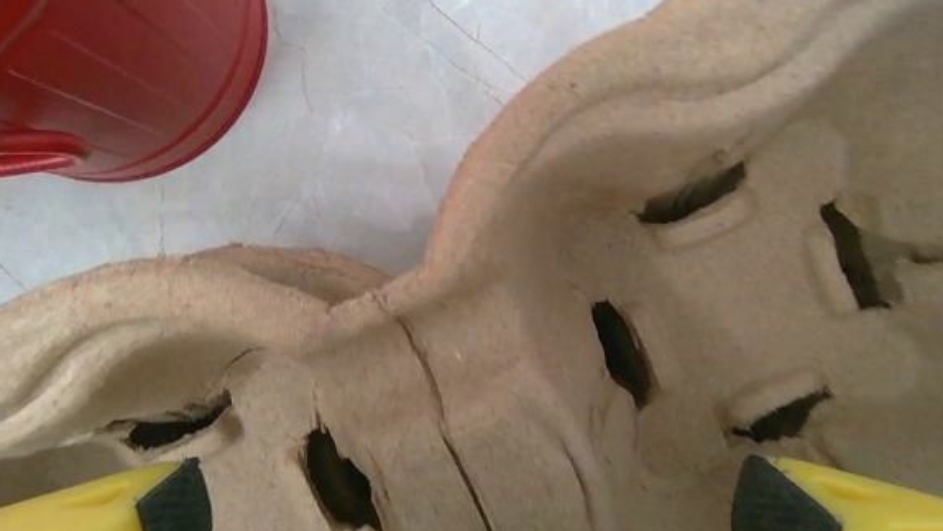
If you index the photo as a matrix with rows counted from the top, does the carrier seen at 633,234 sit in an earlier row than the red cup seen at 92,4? No
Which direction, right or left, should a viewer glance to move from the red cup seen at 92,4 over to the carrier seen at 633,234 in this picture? Right
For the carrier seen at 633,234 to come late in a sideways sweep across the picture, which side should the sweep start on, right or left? Left
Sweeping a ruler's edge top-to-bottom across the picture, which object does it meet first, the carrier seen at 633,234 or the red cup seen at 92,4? The red cup
